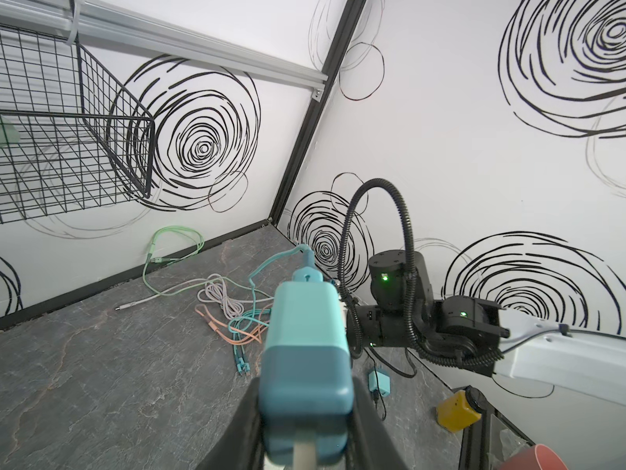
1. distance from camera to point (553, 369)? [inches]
11.1 inches
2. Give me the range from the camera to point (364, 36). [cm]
62.7 centimeters
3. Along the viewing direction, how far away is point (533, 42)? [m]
0.479 meters
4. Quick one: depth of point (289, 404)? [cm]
7.0 centimeters
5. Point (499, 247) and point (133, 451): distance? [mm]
738 millimeters
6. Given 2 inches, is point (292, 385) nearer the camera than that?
no
